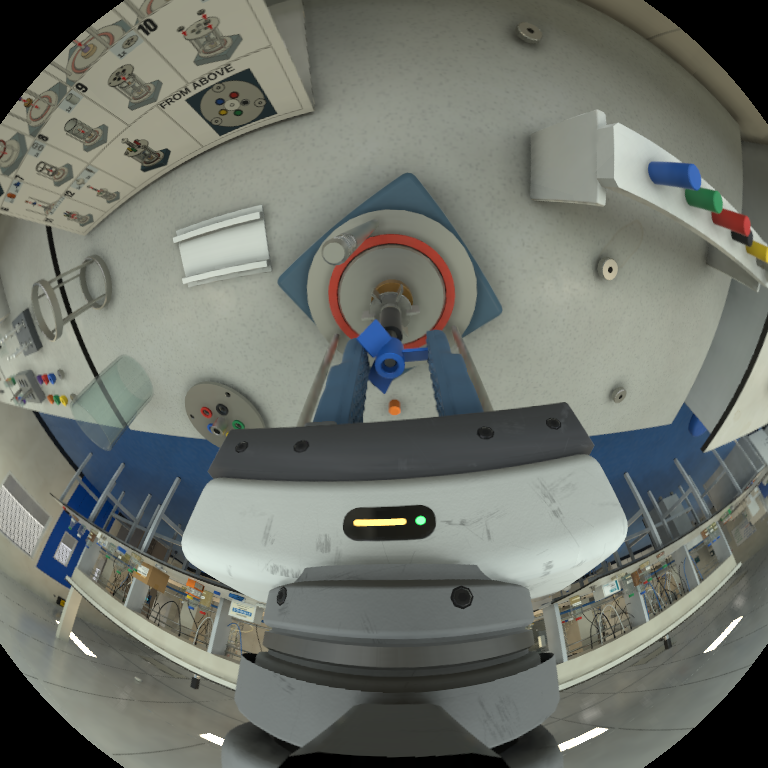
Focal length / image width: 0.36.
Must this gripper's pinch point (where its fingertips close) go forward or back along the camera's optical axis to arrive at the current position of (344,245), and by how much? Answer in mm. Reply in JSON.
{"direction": "back", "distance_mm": 92}

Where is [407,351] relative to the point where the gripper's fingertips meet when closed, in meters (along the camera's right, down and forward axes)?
(0.005, 0.003, -0.015)

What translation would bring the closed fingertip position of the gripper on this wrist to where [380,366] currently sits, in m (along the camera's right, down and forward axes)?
(-0.009, 0.011, -0.014)

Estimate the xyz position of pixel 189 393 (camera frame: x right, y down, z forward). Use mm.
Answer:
(-320, 16, 383)

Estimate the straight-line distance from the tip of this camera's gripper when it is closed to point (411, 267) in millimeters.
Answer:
101

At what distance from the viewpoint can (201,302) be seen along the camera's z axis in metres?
0.306

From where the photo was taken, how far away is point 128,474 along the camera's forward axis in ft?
7.468

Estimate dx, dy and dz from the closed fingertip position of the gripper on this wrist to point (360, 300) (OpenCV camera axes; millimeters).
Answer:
(-29, -54, 81)

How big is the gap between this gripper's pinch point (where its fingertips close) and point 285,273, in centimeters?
16.0

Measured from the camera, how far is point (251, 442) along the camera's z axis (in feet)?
0.256

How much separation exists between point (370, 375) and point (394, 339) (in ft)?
0.087

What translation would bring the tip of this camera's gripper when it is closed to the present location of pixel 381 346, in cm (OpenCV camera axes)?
(-0.9, 0.0, -1.1)

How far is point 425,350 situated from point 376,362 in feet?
0.088

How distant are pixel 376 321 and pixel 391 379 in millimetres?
34

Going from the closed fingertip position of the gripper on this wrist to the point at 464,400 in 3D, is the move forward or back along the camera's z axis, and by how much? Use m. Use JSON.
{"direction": "back", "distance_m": 0.062}

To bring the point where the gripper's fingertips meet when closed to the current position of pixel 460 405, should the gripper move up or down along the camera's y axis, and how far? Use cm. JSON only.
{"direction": "down", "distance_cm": 2.8}

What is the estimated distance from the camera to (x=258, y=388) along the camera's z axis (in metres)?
0.386

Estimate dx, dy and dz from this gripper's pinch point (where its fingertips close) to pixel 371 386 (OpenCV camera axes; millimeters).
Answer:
(-24, 24, 214)

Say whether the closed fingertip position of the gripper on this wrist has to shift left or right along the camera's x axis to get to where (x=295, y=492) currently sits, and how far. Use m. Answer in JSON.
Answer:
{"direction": "left", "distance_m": 0.029}

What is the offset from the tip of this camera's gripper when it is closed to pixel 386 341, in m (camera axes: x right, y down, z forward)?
(-0.006, -0.003, -0.010)
